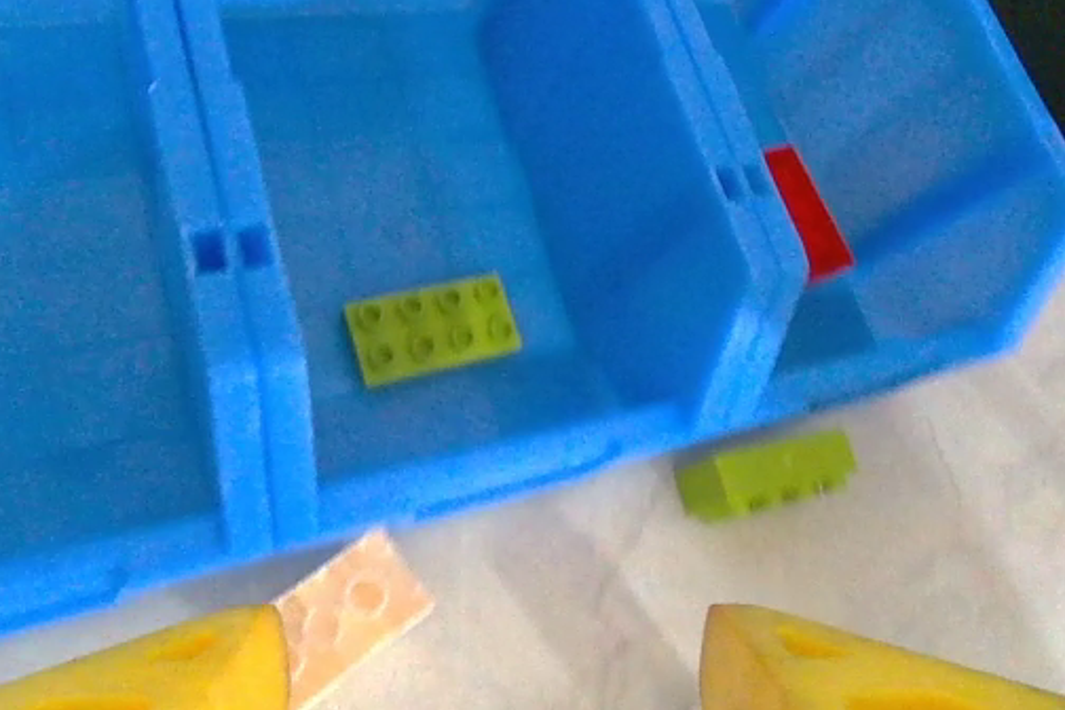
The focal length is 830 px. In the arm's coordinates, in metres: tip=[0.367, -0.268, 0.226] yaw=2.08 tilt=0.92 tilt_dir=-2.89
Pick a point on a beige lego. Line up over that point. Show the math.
Beige lego: at (341, 613)
Going straight down, the gripper lands at: (289, 687)
Error right in the image ≈ 0.012 m
Error up in the image ≈ 0.022 m
Image right, in the arm's axes = (cos(yaw), sin(yaw)) = (cos(2.08), sin(2.08)) = (-0.487, 0.873)
Image up, in the arm's axes = (-sin(yaw), cos(yaw)) = (-0.873, -0.487)
Move = error right × image right + error up × image up = 0.012 × (-0.487, 0.873) + 0.022 × (-0.873, -0.487) = (-0.025, 0.000) m
Goal = tip + move = (0.367, -0.268) + (-0.025, 0.000) = (0.342, -0.268) m
Length of the move = √((-0.025)² + 0.000²) = 0.025 m
Lined up before the move (within 0.02 m)? 0.025 ≥ 0.02, so no
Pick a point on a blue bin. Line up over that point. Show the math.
Blue bin: at (246, 377)
Going straight down, the gripper lands at: (289, 687)
Error right in the image ≈ -0.028 m
Error up in the image ≈ 0.063 m
Image right, in the arm's axes = (cos(yaw), sin(yaw)) = (cos(2.08), sin(2.08)) = (-0.487, 0.873)
Image up, in the arm's axes = (-sin(yaw), cos(yaw)) = (-0.873, -0.487)
Move = error right × image right + error up × image up = -0.028 × (-0.487, 0.873) + 0.063 × (-0.873, -0.487) = (-0.041, -0.055) m
Goal = tip + move = (0.367, -0.268) + (-0.041, -0.055) = (0.326, -0.323) m
Length of the move = √((-0.041)² + (-0.055)²) = 0.069 m
Lined up before the move (within 0.02 m)? 0.069 ≥ 0.02, so no
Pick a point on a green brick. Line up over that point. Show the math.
Green brick: at (765, 472)
Going straight down, the gripper lands at: (289, 687)
Error right in the image ≈ 0.168 m
Error up in the image ≈ 0.076 m
Image right, in the arm's axes = (cos(yaw), sin(yaw)) = (cos(2.08), sin(2.08)) = (-0.487, 0.873)
Image up, in the arm's axes = (-sin(yaw), cos(yaw)) = (-0.873, -0.487)
Move = error right × image right + error up × image up = 0.168 × (-0.487, 0.873) + 0.076 × (-0.873, -0.487) = (-0.148, 0.110) m
Goal = tip + move = (0.367, -0.268) + (-0.148, 0.110) = (0.219, -0.158) m
Length of the move = √((-0.148)² + 0.110²) = 0.184 m
Lined up before the move (within 0.02 m)? 0.184 ≥ 0.02, so no
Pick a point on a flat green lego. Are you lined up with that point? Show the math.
Flat green lego: at (436, 328)
Going straight down, the gripper lands at: (289, 687)
Error right in the image ≈ 0.042 m
Error up in the image ≈ 0.127 m
Image right, in the arm's axes = (cos(yaw), sin(yaw)) = (cos(2.08), sin(2.08)) = (-0.487, 0.873)
Image up, in the arm's axes = (-sin(yaw), cos(yaw)) = (-0.873, -0.487)
Move = error right × image right + error up × image up = 0.042 × (-0.487, 0.873) + 0.127 × (-0.873, -0.487) = (-0.131, -0.025) m
Goal = tip + move = (0.367, -0.268) + (-0.131, -0.025) = (0.236, -0.293) m
Length of the move = √((-0.131)² + (-0.025)²) = 0.133 m
Lined up (within 0.02 m)? 0.133 ≥ 0.02, so no
